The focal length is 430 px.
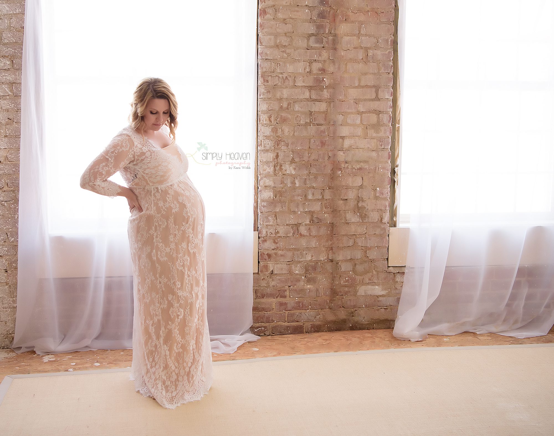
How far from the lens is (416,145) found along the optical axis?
314 centimetres

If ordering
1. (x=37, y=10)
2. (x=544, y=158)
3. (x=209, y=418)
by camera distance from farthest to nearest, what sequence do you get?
(x=544, y=158) > (x=37, y=10) > (x=209, y=418)

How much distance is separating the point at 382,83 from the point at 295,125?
708 millimetres

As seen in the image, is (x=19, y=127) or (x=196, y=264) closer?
(x=196, y=264)

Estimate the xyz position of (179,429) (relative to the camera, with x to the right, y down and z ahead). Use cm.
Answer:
(-46, 100, 204)

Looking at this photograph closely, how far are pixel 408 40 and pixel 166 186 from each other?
2.05 metres

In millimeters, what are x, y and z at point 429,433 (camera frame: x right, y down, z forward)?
(710, 1002, 2002)

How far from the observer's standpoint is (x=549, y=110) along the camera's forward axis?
3203 millimetres

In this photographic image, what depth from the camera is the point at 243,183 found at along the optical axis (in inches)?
120

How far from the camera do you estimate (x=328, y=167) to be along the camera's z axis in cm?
314

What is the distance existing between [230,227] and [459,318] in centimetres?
189

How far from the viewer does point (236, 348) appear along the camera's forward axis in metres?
2.95

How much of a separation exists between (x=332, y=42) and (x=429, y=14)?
71 centimetres

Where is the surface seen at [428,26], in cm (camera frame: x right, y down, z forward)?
(106, -135, 303)

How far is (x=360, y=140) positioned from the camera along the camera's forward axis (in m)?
3.14

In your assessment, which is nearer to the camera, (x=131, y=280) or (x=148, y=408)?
(x=148, y=408)

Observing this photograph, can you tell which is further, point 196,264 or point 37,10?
point 37,10

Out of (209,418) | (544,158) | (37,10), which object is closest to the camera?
(209,418)

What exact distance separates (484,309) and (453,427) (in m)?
1.51

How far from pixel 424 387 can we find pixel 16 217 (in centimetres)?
280

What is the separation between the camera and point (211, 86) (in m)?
2.96

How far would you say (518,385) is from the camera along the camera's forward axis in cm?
246

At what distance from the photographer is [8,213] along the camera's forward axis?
2.88 meters
